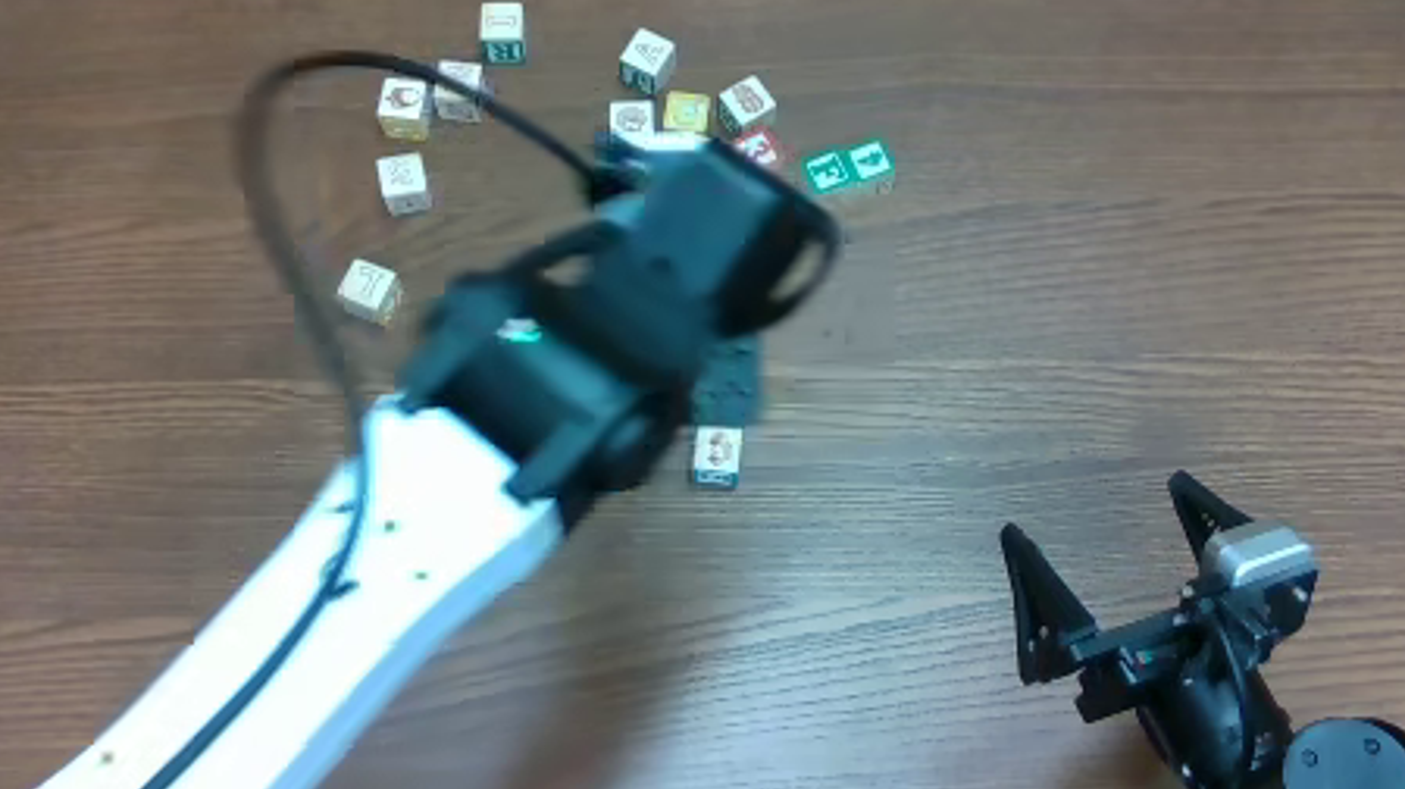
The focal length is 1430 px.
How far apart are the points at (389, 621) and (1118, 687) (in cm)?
39.1
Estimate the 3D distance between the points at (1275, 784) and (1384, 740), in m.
0.048
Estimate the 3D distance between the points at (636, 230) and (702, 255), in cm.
2.6
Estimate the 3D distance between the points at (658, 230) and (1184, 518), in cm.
40.0
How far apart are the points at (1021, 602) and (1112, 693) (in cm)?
7.2
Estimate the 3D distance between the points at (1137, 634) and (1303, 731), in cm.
9.9
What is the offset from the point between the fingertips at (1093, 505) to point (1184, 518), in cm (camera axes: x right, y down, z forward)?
5.2, 0.7, 1.1
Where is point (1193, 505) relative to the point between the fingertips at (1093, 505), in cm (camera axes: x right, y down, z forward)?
5.5, 0.1, 0.7
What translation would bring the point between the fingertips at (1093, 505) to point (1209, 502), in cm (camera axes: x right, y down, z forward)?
5.6, -0.3, -1.4
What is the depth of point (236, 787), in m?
0.401
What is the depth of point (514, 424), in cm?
44.0
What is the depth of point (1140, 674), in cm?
67.3
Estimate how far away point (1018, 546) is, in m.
0.731
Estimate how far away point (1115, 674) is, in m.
0.675
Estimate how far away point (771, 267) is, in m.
0.521
